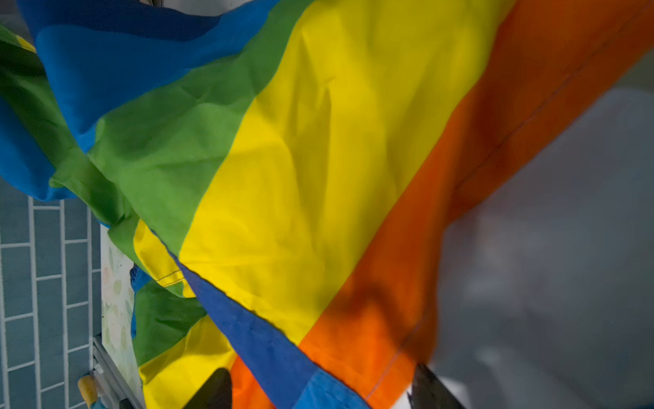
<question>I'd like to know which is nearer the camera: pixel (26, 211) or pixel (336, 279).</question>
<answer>Pixel (336, 279), by the look of it.</answer>
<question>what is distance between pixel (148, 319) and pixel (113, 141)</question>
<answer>Estimated: 6.7 inches.</answer>
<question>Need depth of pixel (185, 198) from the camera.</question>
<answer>Close to 4.2 inches.</answer>
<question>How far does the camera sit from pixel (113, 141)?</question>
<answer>4.6 inches.</answer>
